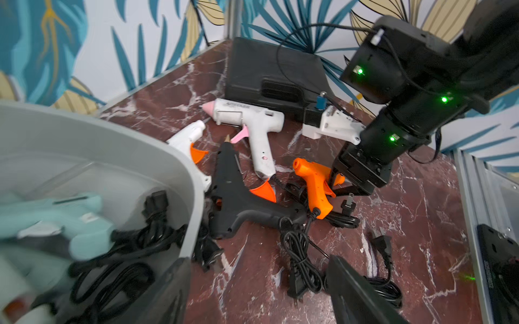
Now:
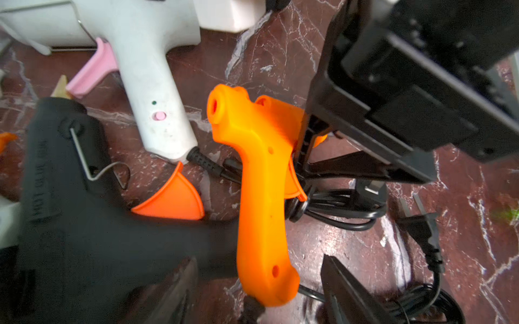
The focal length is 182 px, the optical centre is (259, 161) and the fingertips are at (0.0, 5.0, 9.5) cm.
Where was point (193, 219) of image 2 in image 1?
[272, 201]
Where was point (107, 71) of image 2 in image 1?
[244, 137]
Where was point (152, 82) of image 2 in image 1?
[263, 144]
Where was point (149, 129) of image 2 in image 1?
[260, 162]
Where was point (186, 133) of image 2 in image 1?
[273, 167]
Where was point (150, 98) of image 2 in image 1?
[262, 150]
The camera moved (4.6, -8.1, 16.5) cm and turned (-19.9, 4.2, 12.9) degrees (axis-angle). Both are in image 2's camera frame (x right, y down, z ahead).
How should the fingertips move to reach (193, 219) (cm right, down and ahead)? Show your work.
In image 1: (272, 201)
Lens distortion: small
Without the rotation = (272, 201) rotated by (19.9, -4.2, -12.9) degrees = (260, 135)
Disparity in y = 135 - 219 = -84 px
Pixels from centre = 135 - 161 = -26 px
Depth = (focal length · move down - pixels from centre · move ahead) / disparity = (182 · (-8.1) - (-26) · 16.5) / (-84) = (-1474.2 - (-429)) / (-84) = -1045.2 / (-84) = 12.4 cm
Right of the camera ≈ -4.5 cm
Down from the camera ≈ 3.7 cm
From the fingertips = (right, down, depth) - fingertips = (-4.5, 3.7, 12.4) - (0.0, 5.0, 9.5) = (-4.5, -1.3, 2.9) cm
If I closed now, would that point be between the fingertips? no
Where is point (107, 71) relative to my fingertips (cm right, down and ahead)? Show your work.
In image 1: (244, 137)
Lens distortion: small
Without the rotation = (244, 137) rotated by (19.9, -4.2, -12.9) degrees = (215, 73)
Disparity in x = 215 - 107 = 108 px
Pixels from centre = 215 - 259 = -44 px
Depth = (focal length · move right - pixels from centre · move ahead) / disparity = (182 · 4.6 - (-44) · 16.5) / 108 = (837.2 - (-726)) / 108 = 1563.2 / 108 = 14.5 cm
Right of the camera ≈ -12.2 cm
Down from the camera ≈ -6.7 cm
From the fingertips = (right, down, depth) - fingertips = (-12.2, -6.7, 14.5) - (0.0, 5.0, 9.5) = (-12.2, -11.7, 5.0) cm
If I closed now, would that point be between the fingertips? no
